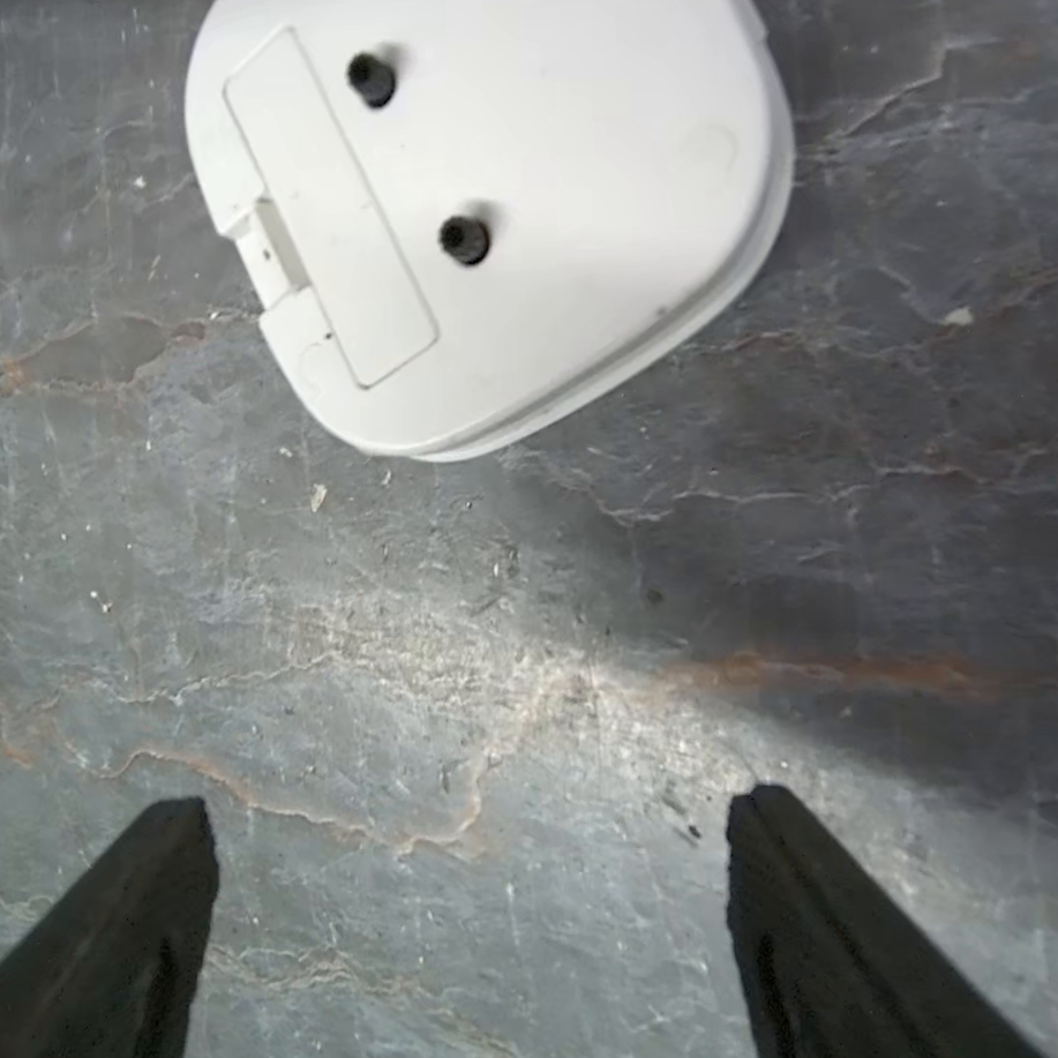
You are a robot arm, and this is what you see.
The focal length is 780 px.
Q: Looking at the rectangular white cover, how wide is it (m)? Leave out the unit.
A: 0.018
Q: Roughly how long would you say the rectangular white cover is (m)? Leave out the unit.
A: 0.060
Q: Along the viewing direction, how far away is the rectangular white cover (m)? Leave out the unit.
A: 0.134
